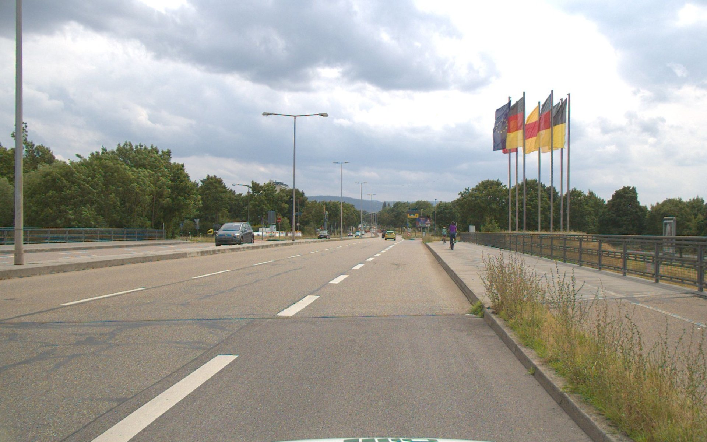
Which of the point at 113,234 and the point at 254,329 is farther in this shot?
the point at 113,234

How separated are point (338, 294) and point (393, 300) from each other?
4.47 ft

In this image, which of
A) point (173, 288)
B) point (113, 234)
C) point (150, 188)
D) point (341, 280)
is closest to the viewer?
point (173, 288)

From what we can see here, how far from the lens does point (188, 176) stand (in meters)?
65.3

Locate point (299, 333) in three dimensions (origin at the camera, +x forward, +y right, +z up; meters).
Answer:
(8.33, -0.84, -1.55)

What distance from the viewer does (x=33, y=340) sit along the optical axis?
7.33 metres

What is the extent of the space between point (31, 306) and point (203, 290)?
369 centimetres

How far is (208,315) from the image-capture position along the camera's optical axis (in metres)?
9.59

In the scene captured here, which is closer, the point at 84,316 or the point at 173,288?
the point at 84,316

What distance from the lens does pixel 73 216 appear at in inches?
1967

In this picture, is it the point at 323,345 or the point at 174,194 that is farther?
the point at 174,194

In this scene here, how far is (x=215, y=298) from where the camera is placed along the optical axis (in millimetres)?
11750

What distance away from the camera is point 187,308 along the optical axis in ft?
33.7

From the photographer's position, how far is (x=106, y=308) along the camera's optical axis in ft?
32.8

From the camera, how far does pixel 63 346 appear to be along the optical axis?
7.12 meters

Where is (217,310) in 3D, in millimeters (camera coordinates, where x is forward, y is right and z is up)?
(10200, -2439, -1516)

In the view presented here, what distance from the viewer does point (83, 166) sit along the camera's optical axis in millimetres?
52973

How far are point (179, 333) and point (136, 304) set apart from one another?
9.95 feet

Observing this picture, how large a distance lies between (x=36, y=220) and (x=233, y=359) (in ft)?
165

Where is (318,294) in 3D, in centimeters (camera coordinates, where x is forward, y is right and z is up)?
(1307, -90, -162)

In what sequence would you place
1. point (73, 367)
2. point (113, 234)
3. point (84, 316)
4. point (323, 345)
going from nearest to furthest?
1. point (73, 367)
2. point (323, 345)
3. point (84, 316)
4. point (113, 234)

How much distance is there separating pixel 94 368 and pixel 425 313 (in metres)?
5.87

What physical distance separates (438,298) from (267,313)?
172 inches
